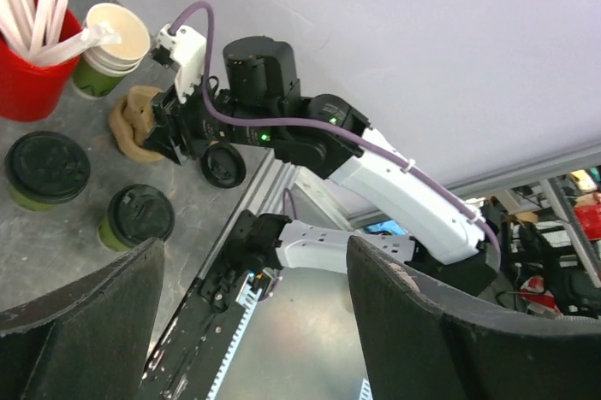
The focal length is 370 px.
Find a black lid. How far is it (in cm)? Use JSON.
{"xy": [47, 160], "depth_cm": 43.0}
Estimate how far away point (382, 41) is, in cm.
61.3
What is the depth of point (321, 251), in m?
0.541
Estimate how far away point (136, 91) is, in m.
0.542
